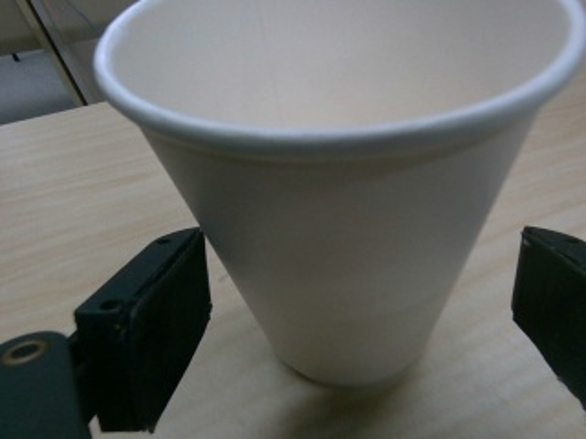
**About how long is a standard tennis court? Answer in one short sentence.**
A standard tennis court is about 23.8 metres long.

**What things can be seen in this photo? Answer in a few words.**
White cup, black gripper fingers, wooden table

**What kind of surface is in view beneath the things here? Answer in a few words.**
Light wood-grain tabletop

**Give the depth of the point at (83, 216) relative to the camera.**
Looks like 21.1cm.

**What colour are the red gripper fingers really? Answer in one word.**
Black

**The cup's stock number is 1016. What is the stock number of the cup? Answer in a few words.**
Stock number 1016

